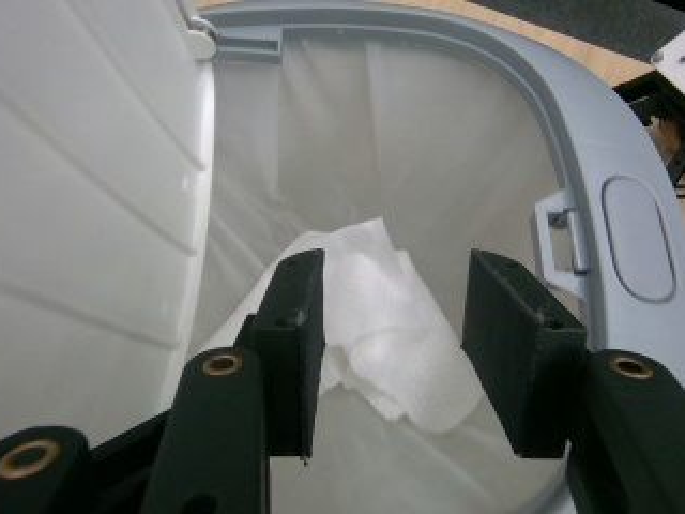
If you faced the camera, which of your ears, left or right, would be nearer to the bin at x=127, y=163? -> right
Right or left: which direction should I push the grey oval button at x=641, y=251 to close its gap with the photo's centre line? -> left
